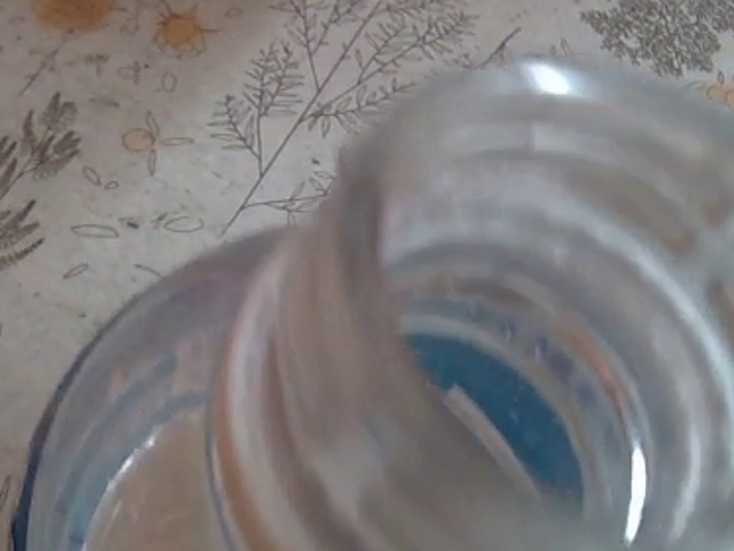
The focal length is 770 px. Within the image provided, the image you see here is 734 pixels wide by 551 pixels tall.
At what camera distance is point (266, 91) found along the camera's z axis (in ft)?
0.806

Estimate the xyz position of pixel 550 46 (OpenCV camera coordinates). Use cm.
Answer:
(6.4, -8.1, 28.0)

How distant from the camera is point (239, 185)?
0.225 m

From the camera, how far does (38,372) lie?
0.604 feet

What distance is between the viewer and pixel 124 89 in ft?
0.773

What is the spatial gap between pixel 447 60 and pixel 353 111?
0.043 m

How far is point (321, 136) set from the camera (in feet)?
0.787

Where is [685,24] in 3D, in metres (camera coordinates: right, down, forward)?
(0.117, -0.093, 0.299)

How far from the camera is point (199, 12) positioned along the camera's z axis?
0.259m

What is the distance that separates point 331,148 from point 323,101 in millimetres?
20

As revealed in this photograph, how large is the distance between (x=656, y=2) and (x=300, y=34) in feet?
0.456

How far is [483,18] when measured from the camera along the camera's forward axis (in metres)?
0.282

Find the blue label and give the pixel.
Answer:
[504, 392]

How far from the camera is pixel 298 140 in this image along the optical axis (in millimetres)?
238

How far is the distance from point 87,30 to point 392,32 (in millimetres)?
103
